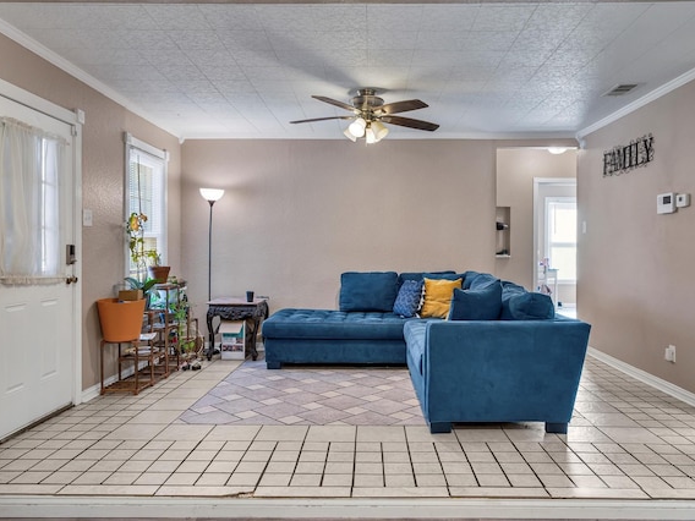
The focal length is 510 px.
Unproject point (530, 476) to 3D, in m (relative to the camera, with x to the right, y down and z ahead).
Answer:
(0.95, 1.12, 2.60)

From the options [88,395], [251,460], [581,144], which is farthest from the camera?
[581,144]

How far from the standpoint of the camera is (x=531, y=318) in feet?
10.7

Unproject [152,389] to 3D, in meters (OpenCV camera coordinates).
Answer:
(-1.64, 1.09, 4.33)

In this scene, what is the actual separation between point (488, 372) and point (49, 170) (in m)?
3.29

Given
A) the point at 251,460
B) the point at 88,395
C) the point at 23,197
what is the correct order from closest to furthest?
the point at 251,460, the point at 23,197, the point at 88,395

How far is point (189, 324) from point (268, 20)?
3.29m

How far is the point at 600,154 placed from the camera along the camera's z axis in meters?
5.42

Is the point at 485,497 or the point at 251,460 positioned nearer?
the point at 485,497

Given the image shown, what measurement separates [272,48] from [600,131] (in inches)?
149

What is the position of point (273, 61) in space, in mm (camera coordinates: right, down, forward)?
(-534, -1440, 3700)

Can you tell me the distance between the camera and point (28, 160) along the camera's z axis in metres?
3.39

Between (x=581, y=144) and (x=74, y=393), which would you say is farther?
(x=581, y=144)

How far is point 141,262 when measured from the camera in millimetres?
5237

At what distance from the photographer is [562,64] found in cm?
368

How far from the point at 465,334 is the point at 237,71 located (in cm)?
260

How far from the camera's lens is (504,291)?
4.14 m

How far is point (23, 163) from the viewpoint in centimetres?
334

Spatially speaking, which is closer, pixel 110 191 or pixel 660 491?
pixel 660 491

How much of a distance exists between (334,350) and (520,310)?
2191 mm

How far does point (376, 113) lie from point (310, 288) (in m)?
2.51

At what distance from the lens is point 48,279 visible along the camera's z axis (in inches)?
141

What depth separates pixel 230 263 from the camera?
6196mm
